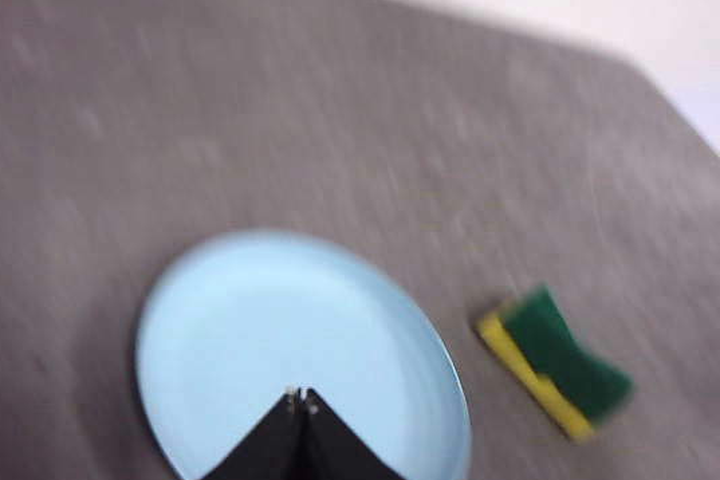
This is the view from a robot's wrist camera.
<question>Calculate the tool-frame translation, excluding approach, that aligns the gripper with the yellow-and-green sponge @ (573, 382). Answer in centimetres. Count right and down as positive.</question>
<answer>19.0, 14.1</answer>
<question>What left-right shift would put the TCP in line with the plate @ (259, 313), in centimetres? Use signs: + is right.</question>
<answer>-2.6</answer>
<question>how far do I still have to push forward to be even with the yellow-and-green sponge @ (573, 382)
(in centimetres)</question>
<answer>26.3</answer>
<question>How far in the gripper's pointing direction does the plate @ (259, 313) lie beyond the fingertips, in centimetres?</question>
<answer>23.4</answer>
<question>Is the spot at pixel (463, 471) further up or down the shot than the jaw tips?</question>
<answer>down</answer>
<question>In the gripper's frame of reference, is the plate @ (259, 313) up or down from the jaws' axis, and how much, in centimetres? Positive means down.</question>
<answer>7.6</answer>
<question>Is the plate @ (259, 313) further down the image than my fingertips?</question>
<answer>no</answer>
